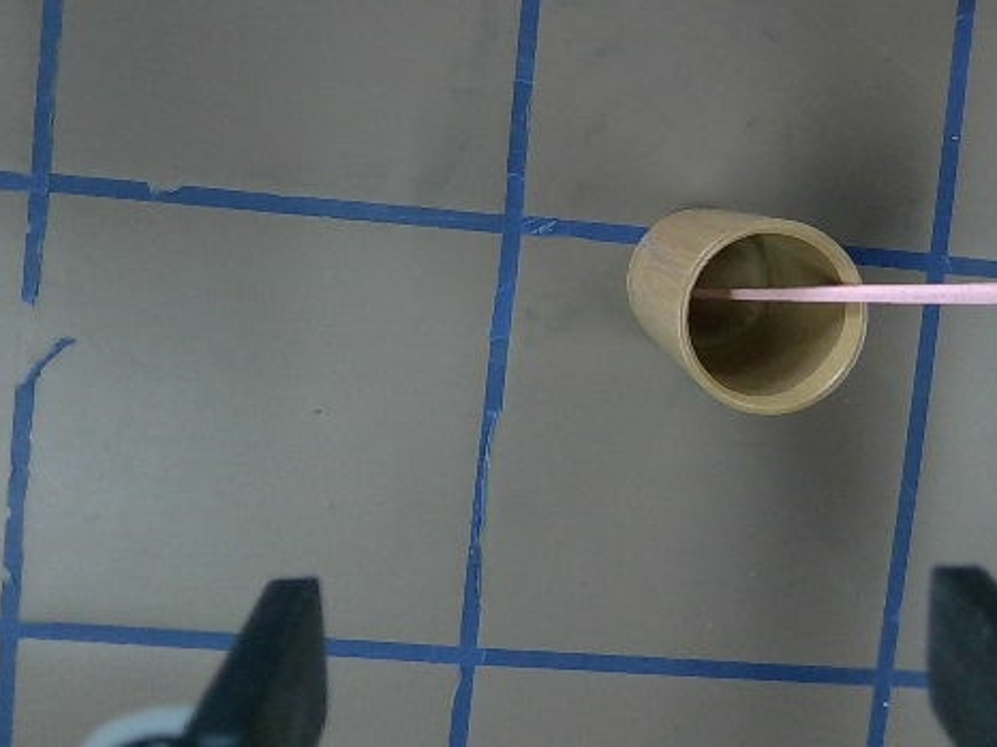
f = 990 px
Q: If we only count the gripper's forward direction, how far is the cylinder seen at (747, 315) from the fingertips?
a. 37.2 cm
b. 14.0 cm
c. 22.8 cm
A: a.
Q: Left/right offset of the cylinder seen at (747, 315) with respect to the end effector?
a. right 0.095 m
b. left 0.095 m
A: a.
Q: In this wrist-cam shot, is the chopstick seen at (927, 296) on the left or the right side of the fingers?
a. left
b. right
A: b.
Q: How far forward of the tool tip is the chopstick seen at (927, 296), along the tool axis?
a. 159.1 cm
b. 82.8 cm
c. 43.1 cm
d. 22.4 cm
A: d.
